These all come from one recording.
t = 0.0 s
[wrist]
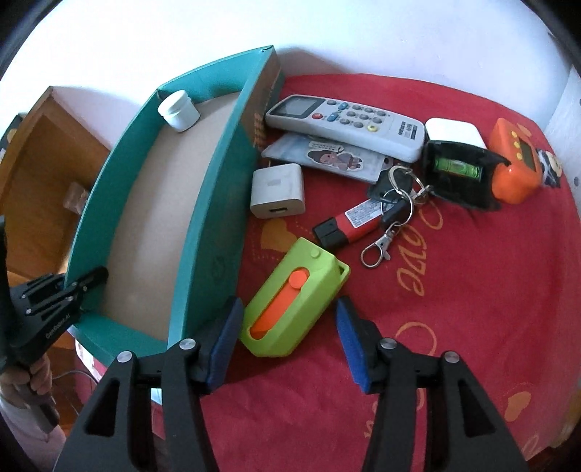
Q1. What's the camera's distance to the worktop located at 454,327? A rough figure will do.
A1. 10 centimetres

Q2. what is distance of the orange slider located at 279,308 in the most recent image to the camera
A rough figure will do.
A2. 11 centimetres

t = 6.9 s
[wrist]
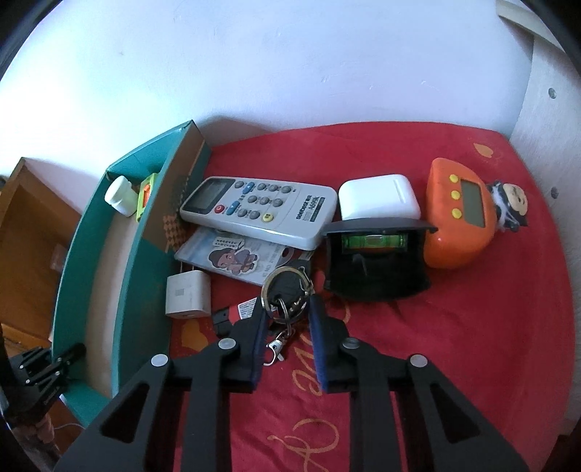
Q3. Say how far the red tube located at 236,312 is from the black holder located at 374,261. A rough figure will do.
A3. 10 centimetres

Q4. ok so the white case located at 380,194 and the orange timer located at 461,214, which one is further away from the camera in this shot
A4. The white case

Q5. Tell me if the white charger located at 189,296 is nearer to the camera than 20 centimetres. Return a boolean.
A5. True

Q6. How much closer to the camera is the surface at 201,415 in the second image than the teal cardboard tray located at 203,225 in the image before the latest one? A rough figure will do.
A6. 6 centimetres

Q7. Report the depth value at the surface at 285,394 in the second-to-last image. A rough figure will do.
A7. 11 centimetres

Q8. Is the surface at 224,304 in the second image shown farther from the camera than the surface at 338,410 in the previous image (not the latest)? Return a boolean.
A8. True

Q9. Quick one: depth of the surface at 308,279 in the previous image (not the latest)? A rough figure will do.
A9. 11 centimetres

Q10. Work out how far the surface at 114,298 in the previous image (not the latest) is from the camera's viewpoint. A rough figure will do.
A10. 17 centimetres

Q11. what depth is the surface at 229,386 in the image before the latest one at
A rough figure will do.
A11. 12 centimetres

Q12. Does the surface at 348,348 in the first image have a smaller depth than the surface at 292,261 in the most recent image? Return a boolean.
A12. True

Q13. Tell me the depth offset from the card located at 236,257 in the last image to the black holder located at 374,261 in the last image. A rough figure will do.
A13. -2 centimetres

